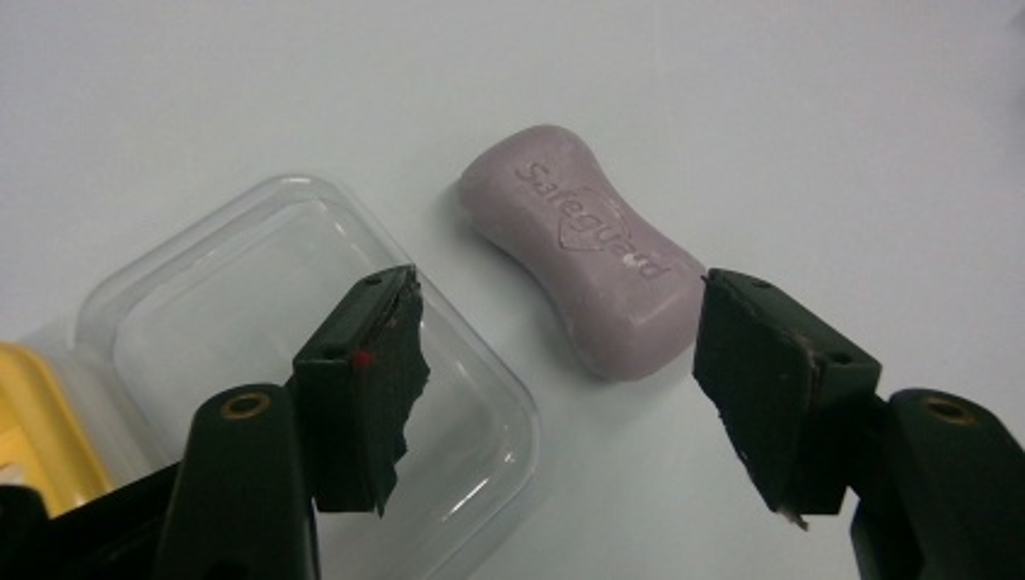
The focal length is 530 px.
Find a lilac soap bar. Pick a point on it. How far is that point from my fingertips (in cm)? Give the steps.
Where the fingertips would meet: at (560, 320), depth ~ 11.2 cm
Lilac soap bar: at (542, 201), depth ~ 16.5 cm
Ahead = object depth - fingertip depth = 16.5 - 11.2 = 5.3 cm
Right of the fingertips ~ 0.0 cm
Down from the fingertips ~ -3.4 cm
Straight-line distance = sqrt(ahead**2 + right**2 + down**2) = sqrt(5.3**2 + 0.0**2 + (-3.4)**2) = 6.3 cm
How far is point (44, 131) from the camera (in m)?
0.198
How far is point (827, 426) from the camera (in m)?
0.071
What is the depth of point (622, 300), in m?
0.154
